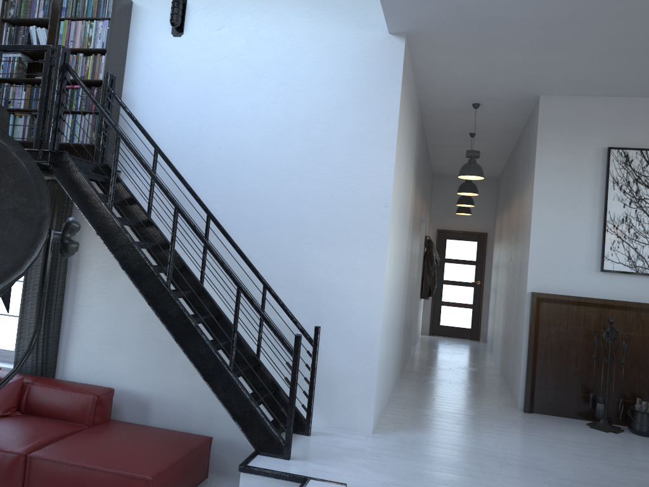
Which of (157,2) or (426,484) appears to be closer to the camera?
(426,484)

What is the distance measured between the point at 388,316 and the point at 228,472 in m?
1.90

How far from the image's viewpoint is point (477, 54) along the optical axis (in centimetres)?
504

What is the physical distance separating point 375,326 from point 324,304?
46 centimetres

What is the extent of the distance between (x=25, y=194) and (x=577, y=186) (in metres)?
5.85

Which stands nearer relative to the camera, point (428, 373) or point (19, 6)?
point (19, 6)

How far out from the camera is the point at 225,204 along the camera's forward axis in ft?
16.2

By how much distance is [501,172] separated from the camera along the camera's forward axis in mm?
10641

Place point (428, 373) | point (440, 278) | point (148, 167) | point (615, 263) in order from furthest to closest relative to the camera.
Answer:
point (440, 278) > point (428, 373) > point (615, 263) > point (148, 167)

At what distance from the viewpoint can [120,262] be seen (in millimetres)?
4174

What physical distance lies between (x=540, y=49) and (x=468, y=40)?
24.8 inches

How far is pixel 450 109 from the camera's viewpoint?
683cm

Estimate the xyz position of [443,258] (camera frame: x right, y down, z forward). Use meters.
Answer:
(2.46, 0.77, 11.62)

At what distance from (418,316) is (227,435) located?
5.90 m

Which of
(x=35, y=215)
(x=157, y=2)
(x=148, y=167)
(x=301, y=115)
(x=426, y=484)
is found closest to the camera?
(x=35, y=215)

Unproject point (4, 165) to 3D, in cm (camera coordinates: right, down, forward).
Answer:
(-49, -9, 87)

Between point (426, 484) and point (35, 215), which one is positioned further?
point (426, 484)

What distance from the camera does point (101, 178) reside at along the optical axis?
15.5 feet

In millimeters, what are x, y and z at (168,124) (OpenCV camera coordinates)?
(-1431, -882, 5142)

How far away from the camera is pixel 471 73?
5.52 m

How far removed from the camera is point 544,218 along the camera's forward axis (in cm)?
588

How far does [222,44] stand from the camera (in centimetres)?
509

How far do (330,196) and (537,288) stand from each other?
102 inches
